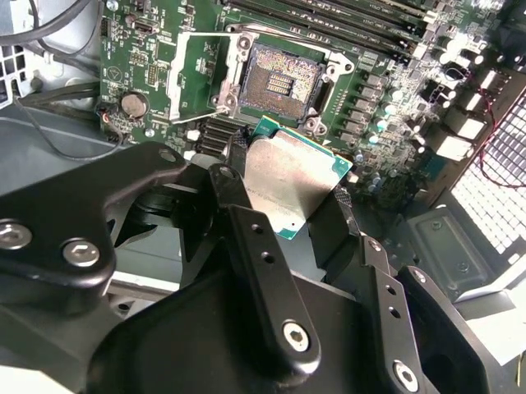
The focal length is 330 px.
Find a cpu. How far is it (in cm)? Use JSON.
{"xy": [289, 172], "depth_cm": 14.4}
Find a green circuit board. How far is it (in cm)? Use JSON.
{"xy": [157, 49], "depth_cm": 25.2}
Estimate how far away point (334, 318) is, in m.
0.081
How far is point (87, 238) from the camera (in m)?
0.066
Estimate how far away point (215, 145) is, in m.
0.295
